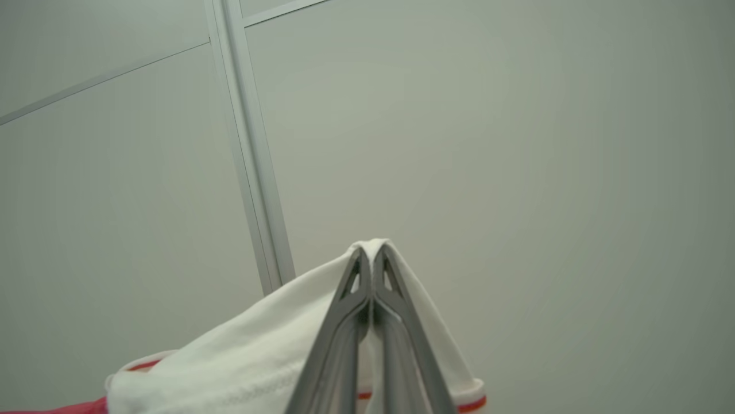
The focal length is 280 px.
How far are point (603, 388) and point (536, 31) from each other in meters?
0.512

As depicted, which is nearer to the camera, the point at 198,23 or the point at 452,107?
the point at 452,107

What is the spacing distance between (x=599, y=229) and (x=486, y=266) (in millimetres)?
157

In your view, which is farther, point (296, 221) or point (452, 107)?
point (296, 221)

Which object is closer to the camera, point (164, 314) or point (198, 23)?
point (198, 23)

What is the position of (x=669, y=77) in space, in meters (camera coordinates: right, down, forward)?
(0.390, -0.197, 0.341)

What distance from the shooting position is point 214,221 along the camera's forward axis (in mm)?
491

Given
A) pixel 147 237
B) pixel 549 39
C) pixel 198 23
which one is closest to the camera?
pixel 549 39

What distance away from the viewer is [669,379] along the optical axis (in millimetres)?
377

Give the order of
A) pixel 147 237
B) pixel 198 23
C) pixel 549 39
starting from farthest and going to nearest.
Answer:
pixel 147 237
pixel 198 23
pixel 549 39

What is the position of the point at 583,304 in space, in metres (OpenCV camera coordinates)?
(0.306, 0.104, 0.395)

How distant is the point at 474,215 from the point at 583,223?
0.475ft

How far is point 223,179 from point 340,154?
8.20 inches

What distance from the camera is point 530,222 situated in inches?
15.69

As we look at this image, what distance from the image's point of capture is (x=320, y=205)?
455mm

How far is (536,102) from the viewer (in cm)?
38.1

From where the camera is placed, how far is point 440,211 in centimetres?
42.2

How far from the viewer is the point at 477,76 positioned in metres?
0.392

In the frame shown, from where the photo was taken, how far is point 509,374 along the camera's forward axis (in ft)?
1.395

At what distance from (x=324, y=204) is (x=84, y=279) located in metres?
0.514

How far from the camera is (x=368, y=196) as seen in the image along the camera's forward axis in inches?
17.32

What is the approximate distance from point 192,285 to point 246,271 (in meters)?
0.114

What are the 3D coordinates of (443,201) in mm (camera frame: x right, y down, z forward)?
(113, -43, 420)
